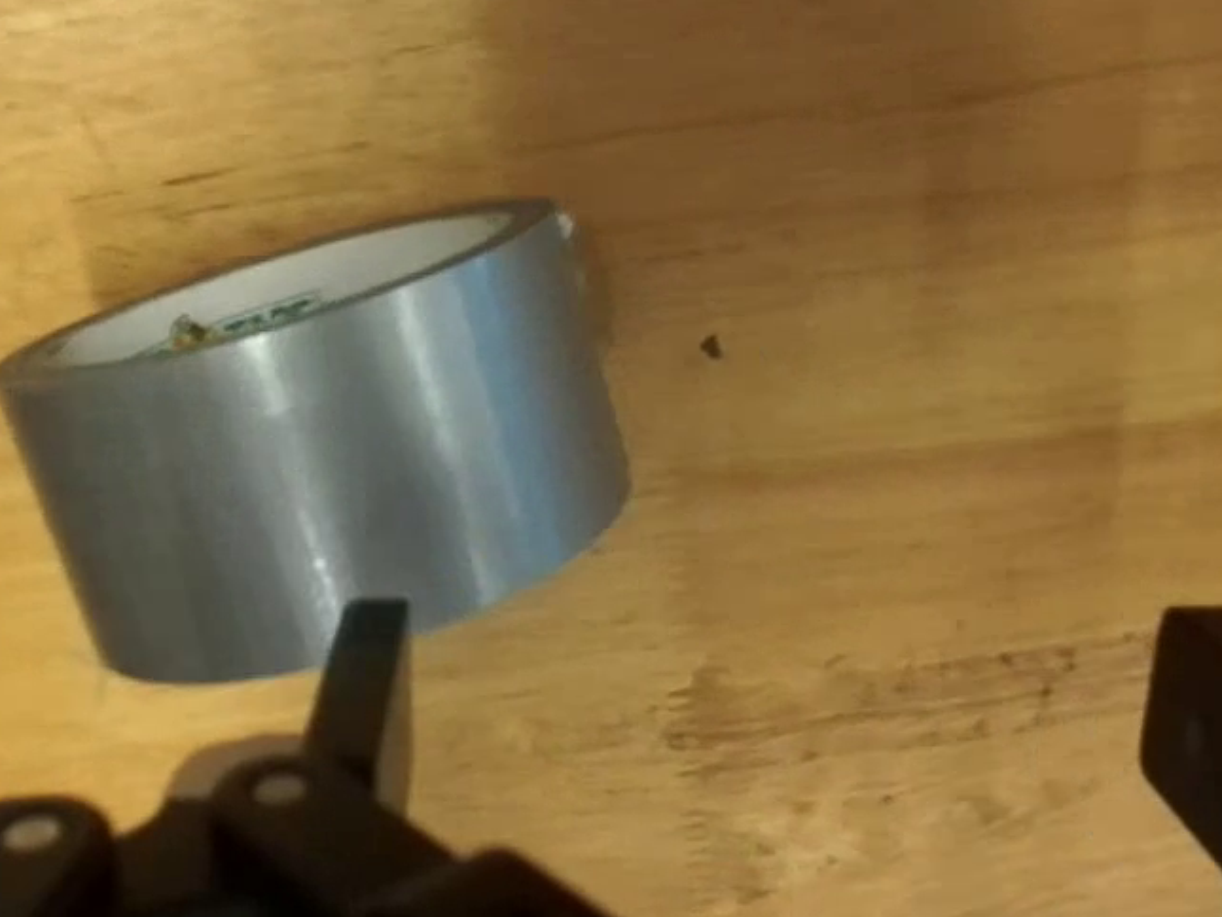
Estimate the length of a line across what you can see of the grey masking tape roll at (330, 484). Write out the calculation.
True span ≈ 8.9 cm
Edges: (55, 539), (599, 363)
Span in pixels = √((599 - 55)² + (539 - 363)²) = 572 px
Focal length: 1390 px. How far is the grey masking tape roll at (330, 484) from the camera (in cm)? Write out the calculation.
Depth = focal length × true span / span in pixels = 1390 × 8.9 / 572 = 21.6 cm
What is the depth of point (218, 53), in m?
0.255
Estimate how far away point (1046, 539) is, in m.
0.282
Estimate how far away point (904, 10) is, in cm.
25.2
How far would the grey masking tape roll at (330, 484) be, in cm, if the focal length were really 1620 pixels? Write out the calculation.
Depth = focal length × true span / span in pixels = 1620 × 8.9 / 572 = 25.2 cm
